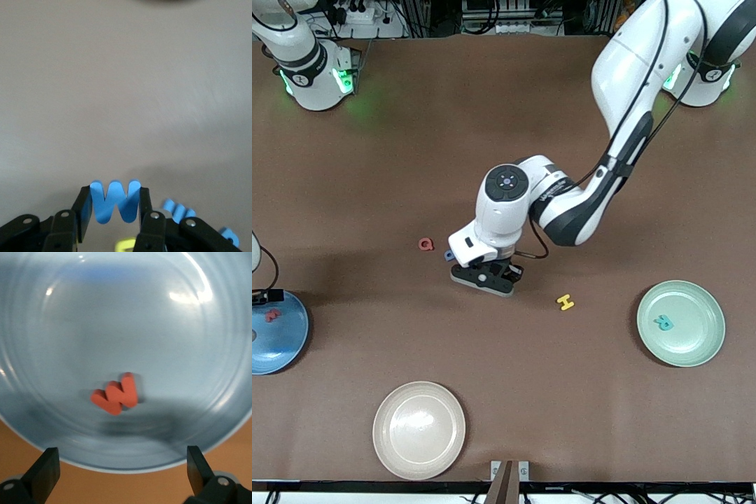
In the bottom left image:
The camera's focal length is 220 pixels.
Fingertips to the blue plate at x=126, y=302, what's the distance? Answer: About 107 millimetres
